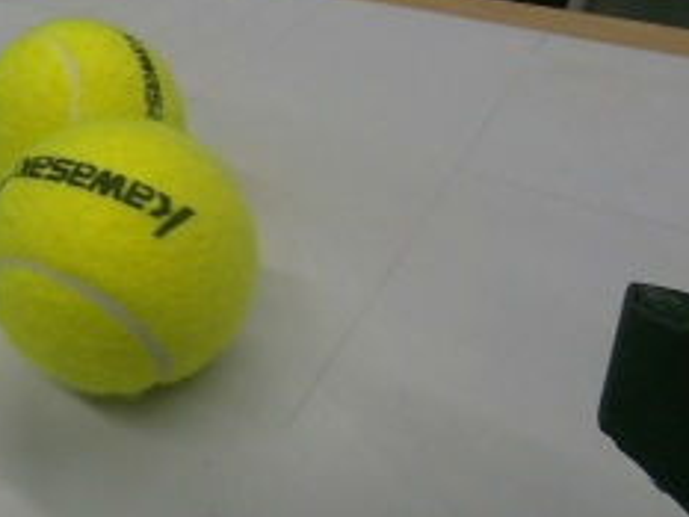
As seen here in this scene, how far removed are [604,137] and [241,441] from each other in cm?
20.3

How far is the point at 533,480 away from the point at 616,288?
7.9 cm

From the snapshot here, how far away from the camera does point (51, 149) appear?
12.7cm

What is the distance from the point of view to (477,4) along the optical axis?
425 millimetres

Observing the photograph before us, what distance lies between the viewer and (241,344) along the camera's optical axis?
0.582ft

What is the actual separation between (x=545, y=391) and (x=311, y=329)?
0.063 m

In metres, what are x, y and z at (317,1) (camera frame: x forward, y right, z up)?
(0.384, -0.017, 0.150)

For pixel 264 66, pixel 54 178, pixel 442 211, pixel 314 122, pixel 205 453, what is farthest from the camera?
pixel 264 66

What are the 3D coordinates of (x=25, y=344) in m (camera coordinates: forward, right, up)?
(0.129, -0.069, -0.018)

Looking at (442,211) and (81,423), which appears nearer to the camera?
(81,423)

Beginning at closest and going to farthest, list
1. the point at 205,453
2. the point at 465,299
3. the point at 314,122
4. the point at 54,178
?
the point at 54,178
the point at 205,453
the point at 465,299
the point at 314,122

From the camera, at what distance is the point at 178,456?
148mm

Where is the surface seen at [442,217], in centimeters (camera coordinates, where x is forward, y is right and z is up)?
(23.1, 3.2, 1.4)

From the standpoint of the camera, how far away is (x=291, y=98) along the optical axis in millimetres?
291

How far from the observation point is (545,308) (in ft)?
0.658

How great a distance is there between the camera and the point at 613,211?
0.242 m

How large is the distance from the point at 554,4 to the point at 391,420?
1525 mm

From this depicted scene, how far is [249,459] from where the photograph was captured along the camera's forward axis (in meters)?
0.150

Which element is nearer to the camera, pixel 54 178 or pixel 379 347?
pixel 54 178

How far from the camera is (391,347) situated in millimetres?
182

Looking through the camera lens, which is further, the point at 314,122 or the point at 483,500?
the point at 314,122

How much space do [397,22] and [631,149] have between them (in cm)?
14.9
